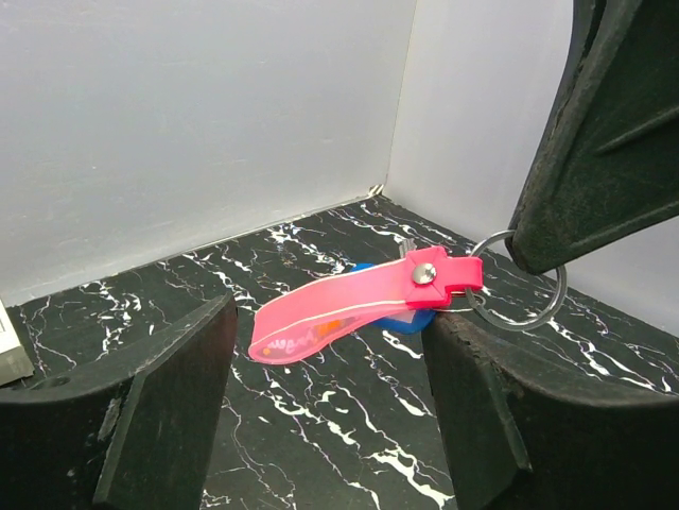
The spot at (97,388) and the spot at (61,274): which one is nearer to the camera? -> spot at (97,388)
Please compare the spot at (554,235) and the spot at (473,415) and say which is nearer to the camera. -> spot at (473,415)
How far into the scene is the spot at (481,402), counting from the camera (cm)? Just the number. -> 9.0
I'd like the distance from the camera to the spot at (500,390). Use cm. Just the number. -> 8.1
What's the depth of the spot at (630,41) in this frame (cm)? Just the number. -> 10.4
